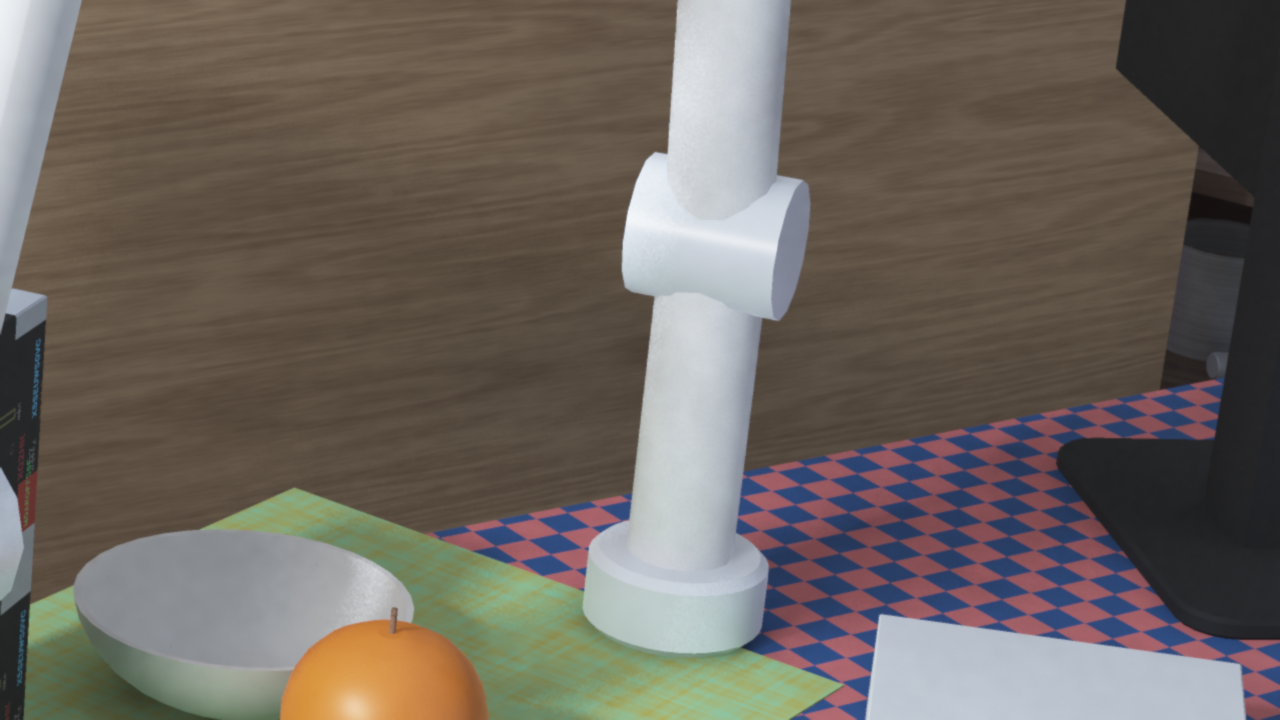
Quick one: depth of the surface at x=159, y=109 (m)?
2.05
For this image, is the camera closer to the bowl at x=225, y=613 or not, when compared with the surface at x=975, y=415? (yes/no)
Yes
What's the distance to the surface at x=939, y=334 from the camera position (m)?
2.47
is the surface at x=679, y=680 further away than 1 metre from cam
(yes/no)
Yes
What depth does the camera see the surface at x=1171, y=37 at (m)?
2.05
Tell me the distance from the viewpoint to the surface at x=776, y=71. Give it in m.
1.63
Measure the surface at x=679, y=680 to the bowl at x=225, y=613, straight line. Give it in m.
0.19
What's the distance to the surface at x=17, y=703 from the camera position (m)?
1.56
